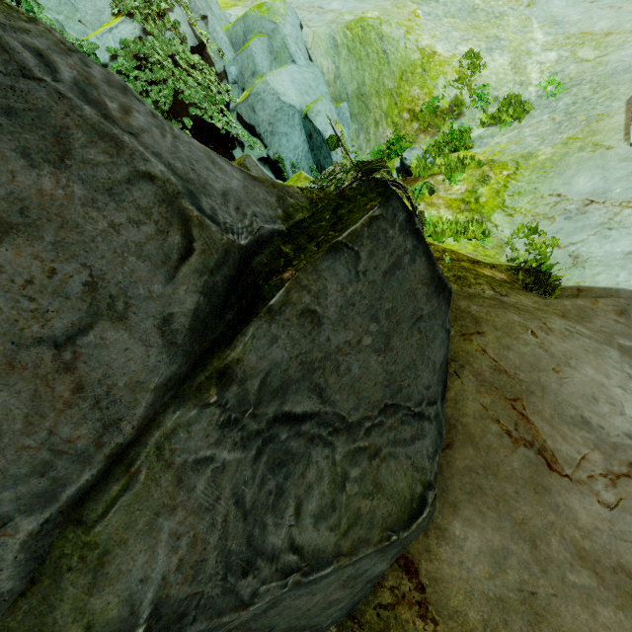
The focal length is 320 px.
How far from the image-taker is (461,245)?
693cm

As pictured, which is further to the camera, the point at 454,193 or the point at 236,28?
the point at 236,28

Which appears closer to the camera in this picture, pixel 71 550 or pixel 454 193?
pixel 71 550

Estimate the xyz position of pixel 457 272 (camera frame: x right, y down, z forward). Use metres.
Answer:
(2.03, -0.63, 4.54)

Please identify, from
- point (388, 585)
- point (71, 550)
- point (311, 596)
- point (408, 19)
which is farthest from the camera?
point (408, 19)

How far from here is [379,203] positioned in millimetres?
1714

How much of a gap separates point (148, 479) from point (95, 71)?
155 cm

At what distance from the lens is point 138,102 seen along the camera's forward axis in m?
1.34

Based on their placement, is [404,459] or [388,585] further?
[388,585]

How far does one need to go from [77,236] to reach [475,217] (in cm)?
829

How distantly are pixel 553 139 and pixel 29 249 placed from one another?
11.0 metres

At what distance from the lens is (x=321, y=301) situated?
5.21ft

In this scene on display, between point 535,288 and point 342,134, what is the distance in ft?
13.6

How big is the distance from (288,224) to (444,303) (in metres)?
1.30

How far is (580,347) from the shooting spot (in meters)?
3.60

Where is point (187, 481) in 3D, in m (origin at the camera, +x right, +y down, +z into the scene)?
(-0.51, 0.65, 1.24)

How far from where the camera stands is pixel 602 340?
390cm

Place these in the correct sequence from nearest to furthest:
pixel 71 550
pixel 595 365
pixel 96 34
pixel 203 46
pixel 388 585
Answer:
pixel 71 550 < pixel 388 585 < pixel 595 365 < pixel 96 34 < pixel 203 46

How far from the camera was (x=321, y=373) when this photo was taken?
1670 millimetres

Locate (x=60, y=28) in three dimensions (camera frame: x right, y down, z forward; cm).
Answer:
(-541, -610, 670)

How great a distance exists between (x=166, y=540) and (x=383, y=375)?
135 cm

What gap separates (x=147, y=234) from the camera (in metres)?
1.16

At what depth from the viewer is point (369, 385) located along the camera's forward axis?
192 cm
